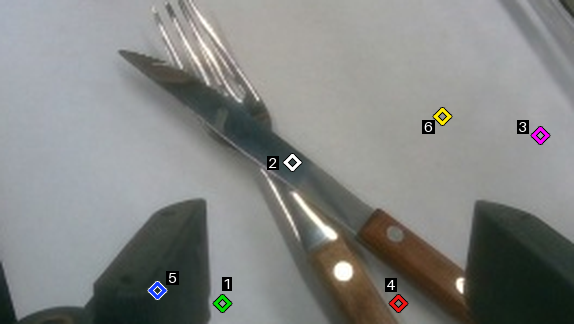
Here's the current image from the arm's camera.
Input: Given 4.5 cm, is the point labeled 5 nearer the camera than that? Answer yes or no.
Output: no
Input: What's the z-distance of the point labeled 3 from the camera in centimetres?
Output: 18.3
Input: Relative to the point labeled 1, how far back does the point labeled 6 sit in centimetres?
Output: 3.1
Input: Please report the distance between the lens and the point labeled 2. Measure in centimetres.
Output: 16.4
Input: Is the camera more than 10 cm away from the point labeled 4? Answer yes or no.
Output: yes
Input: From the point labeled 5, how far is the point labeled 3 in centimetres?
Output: 16.7
